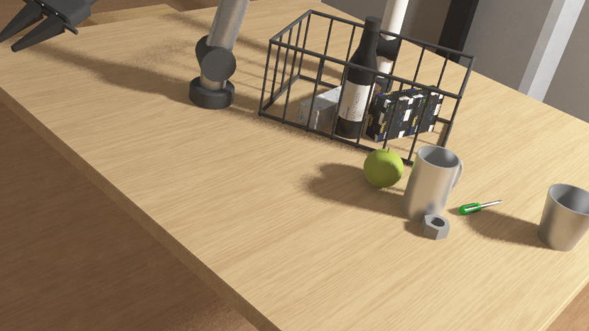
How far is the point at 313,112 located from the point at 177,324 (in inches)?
40.42

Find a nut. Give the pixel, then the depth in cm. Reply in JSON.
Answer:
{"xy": [435, 226], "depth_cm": 97.0}

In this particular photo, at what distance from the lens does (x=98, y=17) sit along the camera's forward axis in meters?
2.632

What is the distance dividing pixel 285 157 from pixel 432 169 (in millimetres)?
275

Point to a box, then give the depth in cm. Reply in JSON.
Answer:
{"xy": [403, 114], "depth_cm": 121.1}

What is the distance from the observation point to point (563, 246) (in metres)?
0.999

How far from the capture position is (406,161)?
3.791ft

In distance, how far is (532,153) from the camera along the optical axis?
1286 millimetres

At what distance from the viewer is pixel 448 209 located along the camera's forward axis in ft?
3.466

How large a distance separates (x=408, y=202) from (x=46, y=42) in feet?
2.829

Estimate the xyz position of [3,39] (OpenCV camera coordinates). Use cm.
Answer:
(-50.8, -22.1, 108.9)

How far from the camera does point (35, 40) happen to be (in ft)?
3.590

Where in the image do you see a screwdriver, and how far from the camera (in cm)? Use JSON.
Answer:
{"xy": [476, 207], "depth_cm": 105.0}

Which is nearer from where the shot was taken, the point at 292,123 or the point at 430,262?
the point at 430,262

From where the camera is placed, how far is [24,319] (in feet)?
6.077

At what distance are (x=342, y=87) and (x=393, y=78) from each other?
0.096 meters

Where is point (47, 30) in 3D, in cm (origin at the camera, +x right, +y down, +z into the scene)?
(-43.5, -23.9, 110.1)

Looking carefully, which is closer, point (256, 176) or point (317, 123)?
point (256, 176)

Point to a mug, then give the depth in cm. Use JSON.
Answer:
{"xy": [430, 182], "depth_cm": 96.8}

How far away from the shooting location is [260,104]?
121.2cm
